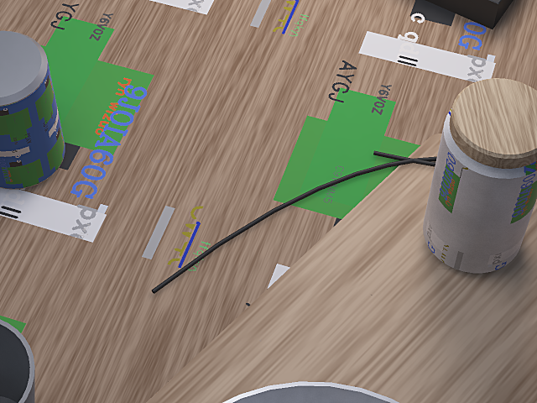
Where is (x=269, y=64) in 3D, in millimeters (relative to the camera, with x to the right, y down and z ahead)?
(1, -118, 1023)

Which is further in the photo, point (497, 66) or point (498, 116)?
point (497, 66)

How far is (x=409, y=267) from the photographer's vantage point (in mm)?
906

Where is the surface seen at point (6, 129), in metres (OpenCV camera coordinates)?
(-0.193, -0.053, 0.878)

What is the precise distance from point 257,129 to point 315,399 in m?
0.267

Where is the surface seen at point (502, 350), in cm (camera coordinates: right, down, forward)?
(17.0, 10.8, 86.5)

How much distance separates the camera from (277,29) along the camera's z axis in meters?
1.047

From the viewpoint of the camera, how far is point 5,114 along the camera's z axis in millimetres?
864

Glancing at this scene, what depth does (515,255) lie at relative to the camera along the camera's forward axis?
0.904 meters

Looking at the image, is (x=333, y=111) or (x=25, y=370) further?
(x=333, y=111)

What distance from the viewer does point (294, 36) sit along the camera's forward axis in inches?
41.03

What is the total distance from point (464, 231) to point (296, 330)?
5.58 inches

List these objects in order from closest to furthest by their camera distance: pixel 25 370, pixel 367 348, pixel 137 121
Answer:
pixel 25 370 → pixel 367 348 → pixel 137 121

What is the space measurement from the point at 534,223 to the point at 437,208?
0.350 ft

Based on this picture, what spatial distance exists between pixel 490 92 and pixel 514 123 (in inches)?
1.20

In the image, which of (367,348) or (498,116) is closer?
(498,116)

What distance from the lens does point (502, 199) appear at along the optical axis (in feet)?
2.684

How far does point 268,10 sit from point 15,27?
0.223 metres

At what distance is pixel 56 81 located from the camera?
3.311 feet

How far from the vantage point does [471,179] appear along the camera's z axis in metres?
0.809

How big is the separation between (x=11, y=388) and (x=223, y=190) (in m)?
0.233

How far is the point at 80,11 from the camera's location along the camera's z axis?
1.056 m

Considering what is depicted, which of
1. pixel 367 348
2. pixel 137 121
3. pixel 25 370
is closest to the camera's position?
pixel 25 370
